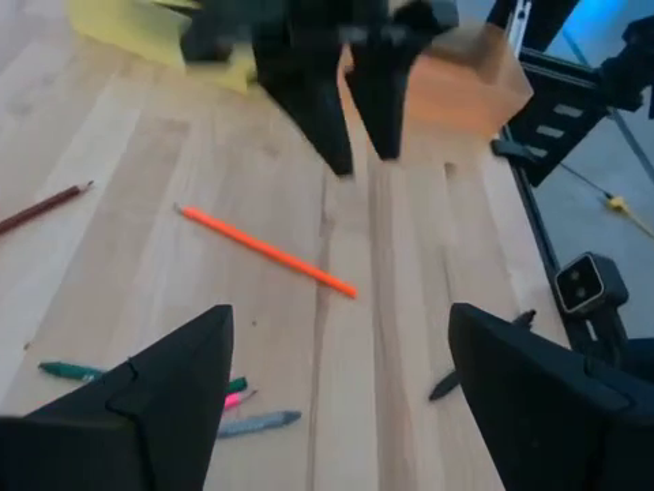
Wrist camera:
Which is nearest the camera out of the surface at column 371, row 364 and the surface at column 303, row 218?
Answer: The closer one is the surface at column 371, row 364.
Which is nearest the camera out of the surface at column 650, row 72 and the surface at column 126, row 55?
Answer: The closer one is the surface at column 126, row 55.
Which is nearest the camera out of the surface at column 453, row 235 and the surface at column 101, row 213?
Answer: The closer one is the surface at column 101, row 213.
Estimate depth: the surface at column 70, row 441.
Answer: 42 mm, roughly.
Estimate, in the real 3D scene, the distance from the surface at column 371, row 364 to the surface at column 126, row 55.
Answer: Roughly 424 mm in a straight line.
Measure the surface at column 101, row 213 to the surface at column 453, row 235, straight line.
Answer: Around 321 mm.
